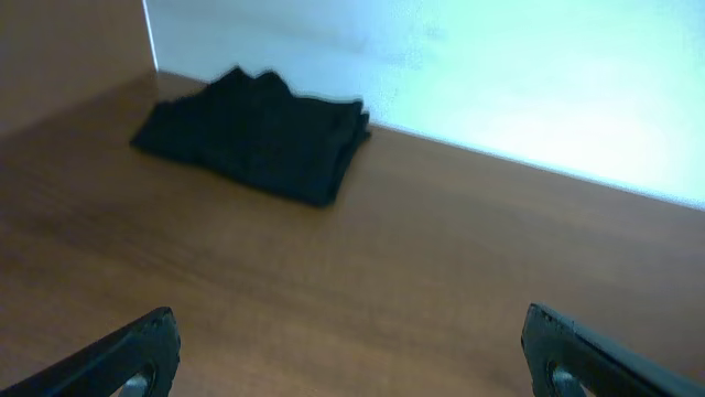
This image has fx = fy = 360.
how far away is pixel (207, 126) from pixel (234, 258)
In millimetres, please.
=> approx 237 mm
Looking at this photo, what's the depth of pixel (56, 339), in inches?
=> Roughly 11.6 in from the viewpoint.
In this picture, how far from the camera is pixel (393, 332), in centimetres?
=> Its depth is about 34.5 cm.
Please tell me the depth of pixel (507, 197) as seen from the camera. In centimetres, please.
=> Estimated at 54.6 cm.
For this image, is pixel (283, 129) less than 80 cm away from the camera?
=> Yes.
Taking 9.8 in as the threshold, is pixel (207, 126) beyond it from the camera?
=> Yes.
